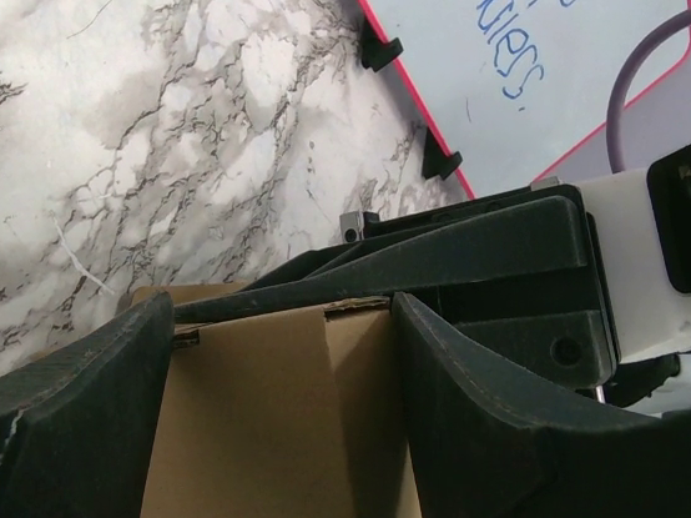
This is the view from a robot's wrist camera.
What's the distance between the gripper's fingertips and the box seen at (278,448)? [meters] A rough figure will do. 0.04 meters
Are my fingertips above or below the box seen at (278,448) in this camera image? above
